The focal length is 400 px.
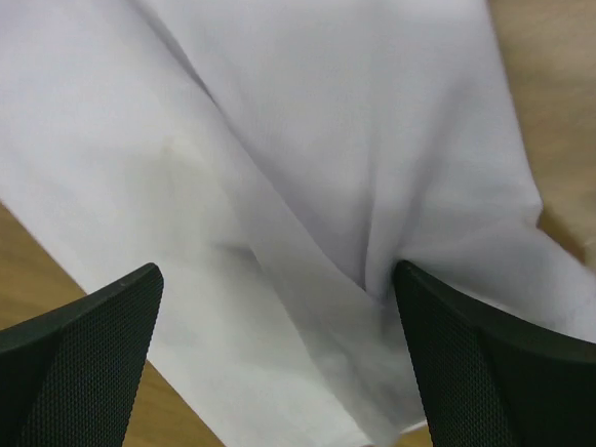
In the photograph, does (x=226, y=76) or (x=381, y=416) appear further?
(x=381, y=416)

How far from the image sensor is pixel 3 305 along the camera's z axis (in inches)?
9.30

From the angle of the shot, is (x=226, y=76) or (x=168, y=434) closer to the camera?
(x=226, y=76)

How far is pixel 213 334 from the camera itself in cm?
18.6

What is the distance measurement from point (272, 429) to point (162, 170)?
135 mm

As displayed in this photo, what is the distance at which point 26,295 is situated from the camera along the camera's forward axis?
8.89 inches

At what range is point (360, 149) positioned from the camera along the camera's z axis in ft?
0.444

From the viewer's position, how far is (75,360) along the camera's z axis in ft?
0.295

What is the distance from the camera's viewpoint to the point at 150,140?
161 millimetres

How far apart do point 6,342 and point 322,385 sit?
0.127m

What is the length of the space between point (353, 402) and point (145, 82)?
0.154 meters

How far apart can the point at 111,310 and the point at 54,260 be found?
0.127m

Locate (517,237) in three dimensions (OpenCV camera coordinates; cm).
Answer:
(7.0, 0.4, 12.9)

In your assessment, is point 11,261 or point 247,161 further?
point 11,261

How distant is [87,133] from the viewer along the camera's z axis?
17.1cm

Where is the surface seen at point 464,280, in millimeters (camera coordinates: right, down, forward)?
(57, 20, 139)

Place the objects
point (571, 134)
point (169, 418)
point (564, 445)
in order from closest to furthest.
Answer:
point (564, 445), point (571, 134), point (169, 418)

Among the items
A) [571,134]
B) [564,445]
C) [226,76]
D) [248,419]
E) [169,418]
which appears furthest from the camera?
[169,418]

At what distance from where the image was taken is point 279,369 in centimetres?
18.1

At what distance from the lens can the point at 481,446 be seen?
8.3 centimetres

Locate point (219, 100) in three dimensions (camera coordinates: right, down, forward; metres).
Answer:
(-0.029, -0.044, 0.144)

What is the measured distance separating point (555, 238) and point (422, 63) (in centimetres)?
7.1

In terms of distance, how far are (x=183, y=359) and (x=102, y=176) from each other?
96mm
